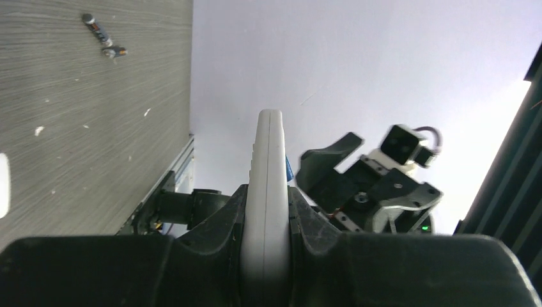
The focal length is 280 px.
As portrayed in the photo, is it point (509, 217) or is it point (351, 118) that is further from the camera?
point (509, 217)

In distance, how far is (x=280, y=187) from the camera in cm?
11.0

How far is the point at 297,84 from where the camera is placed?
0.763 m

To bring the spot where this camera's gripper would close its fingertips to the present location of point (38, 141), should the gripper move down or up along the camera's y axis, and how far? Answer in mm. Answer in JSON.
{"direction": "up", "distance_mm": 29}

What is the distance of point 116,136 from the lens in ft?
1.212

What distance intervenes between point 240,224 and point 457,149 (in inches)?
37.65

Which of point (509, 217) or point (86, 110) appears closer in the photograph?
point (86, 110)

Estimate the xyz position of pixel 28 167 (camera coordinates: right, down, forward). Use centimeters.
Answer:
(-20.4, 1.1, 22.9)

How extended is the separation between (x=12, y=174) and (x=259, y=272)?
24.1 cm

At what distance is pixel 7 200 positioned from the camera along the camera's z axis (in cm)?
20.7

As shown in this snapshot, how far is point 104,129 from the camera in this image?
13.35 inches

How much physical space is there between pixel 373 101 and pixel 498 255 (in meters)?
0.815

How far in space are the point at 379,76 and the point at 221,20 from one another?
1.469 feet

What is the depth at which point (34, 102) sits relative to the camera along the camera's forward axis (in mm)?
228

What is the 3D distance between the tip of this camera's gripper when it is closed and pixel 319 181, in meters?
0.185

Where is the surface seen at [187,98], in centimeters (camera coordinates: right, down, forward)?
(-21.6, -14.3, 71.3)

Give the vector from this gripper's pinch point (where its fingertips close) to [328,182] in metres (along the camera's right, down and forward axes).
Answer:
(0.072, 0.015, 0.177)

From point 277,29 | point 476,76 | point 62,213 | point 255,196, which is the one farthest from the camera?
point 476,76

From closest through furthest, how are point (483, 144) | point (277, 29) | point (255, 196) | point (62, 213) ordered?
1. point (255, 196)
2. point (62, 213)
3. point (277, 29)
4. point (483, 144)

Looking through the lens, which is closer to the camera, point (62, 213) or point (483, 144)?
point (62, 213)

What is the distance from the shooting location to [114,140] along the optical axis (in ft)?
1.199

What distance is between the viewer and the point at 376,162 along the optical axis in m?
0.344

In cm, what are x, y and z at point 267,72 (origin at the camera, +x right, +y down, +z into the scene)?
(-0.9, -22.1, 74.7)

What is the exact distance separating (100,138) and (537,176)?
2.518m

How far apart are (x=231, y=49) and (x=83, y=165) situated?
513 mm

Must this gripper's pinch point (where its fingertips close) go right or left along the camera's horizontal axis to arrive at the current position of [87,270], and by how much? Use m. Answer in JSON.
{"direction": "left", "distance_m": 0.018}

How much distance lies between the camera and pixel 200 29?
691 millimetres
